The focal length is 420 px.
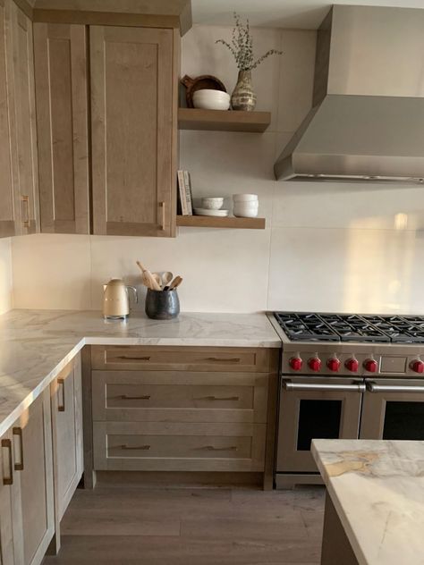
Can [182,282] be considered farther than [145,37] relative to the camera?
Yes

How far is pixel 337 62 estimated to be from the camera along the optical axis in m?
2.16

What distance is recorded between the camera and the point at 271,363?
218 centimetres

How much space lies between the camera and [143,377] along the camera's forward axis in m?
2.17

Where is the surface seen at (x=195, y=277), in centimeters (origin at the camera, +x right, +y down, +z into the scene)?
(-10, -3, 262)

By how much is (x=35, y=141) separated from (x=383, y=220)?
2027 mm

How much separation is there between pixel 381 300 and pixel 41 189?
2.11m

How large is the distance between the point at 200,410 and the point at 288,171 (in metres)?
1.32

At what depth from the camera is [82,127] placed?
213cm

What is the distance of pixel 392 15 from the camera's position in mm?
2115

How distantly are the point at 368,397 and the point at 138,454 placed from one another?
123cm

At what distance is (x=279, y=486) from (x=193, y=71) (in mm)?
2384

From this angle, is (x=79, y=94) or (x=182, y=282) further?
(x=182, y=282)

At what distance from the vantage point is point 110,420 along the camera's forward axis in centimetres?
220

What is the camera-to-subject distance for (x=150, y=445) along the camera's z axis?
2227mm

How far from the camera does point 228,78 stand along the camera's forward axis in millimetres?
2443

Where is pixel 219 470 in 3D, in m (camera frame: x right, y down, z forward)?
(0.04, 1.01, 2.25)

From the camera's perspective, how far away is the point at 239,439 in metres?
2.24

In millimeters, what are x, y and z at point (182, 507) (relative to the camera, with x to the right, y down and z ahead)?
(-153, 1149, 2152)

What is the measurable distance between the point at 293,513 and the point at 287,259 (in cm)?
140
